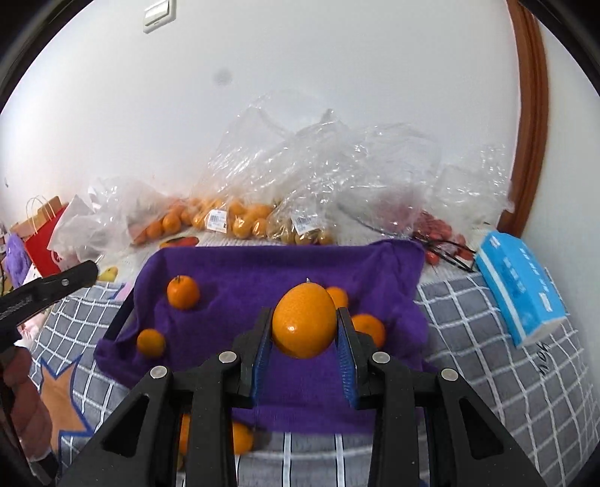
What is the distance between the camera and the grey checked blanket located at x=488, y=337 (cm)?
18.7 centimeters

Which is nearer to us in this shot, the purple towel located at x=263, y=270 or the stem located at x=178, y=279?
The stem

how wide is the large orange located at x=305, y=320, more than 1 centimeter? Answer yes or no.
Yes

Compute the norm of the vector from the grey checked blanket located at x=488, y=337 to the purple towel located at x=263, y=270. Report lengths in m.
0.296 meters

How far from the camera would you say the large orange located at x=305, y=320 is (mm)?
99 millimeters

